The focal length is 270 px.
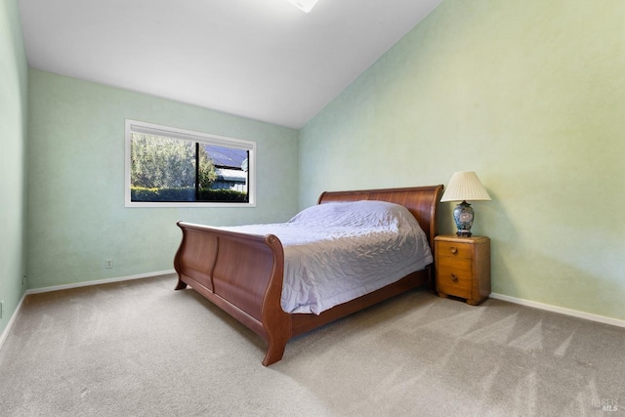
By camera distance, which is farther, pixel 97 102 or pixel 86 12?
pixel 97 102

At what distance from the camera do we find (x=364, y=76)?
12.6 ft

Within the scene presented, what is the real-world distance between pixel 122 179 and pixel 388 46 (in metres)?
3.75

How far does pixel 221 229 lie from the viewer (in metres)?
2.13

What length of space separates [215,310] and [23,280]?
1.99 meters

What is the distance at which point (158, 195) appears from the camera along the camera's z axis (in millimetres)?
3656

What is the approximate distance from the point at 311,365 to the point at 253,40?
3.11m

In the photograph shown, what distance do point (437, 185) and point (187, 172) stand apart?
3.36 meters

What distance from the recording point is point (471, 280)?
2.46 meters

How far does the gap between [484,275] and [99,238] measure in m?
4.20

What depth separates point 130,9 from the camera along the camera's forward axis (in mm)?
2355

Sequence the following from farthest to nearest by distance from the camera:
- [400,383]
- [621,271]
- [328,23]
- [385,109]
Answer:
[385,109] → [328,23] → [621,271] → [400,383]

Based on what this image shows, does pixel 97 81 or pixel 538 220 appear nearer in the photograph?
pixel 538 220

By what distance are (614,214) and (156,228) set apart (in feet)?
15.2

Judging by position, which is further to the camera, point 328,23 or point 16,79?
point 328,23

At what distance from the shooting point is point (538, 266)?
2439mm

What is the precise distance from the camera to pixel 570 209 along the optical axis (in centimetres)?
226

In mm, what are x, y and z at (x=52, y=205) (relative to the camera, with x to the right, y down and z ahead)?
(-2787, -31, 2863)

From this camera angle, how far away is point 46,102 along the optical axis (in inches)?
112

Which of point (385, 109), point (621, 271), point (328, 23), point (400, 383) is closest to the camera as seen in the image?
point (400, 383)

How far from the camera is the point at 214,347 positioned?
5.74ft

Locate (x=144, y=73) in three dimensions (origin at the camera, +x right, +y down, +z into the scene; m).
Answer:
(-1.93, -1.54, 3.06)

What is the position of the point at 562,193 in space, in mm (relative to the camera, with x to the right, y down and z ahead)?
(2154, -126, 2299)
